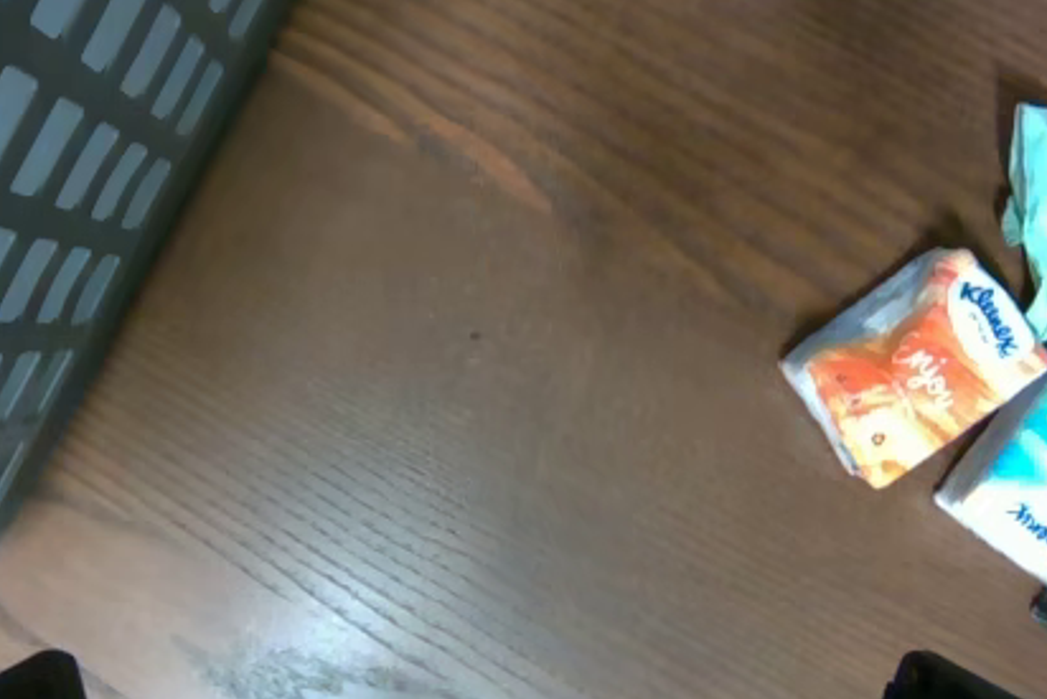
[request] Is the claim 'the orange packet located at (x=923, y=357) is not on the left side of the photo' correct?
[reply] yes
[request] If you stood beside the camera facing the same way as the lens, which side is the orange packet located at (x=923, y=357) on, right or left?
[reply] right
